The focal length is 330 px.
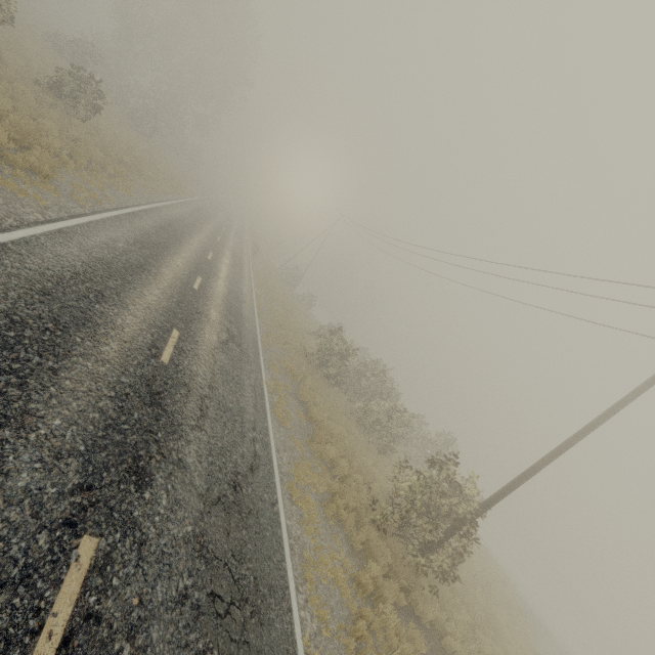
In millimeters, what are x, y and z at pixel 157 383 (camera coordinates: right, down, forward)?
(-3425, 1121, 6582)

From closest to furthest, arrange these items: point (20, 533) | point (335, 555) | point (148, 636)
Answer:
point (20, 533), point (148, 636), point (335, 555)

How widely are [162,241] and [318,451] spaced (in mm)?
10495

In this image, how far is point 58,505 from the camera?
366 centimetres

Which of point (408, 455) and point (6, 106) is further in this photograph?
point (408, 455)

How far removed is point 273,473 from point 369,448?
9.95 metres

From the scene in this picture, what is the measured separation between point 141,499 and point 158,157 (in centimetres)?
3418

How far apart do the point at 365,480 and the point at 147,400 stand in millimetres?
9634

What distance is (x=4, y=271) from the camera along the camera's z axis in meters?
5.59

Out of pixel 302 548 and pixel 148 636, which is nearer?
pixel 148 636

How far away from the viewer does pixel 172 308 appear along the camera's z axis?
31.6ft

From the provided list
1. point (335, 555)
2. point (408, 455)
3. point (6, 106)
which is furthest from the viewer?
point (408, 455)

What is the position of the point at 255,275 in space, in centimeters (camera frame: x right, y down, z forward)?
(-625, -448, 2836)

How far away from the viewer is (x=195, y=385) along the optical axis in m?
7.71

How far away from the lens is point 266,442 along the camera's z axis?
8695 mm

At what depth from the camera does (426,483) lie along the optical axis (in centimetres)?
1060

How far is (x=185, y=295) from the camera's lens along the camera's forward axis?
11.2 metres

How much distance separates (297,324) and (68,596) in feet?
74.4

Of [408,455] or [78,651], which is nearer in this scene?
[78,651]

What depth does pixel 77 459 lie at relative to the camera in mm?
4199
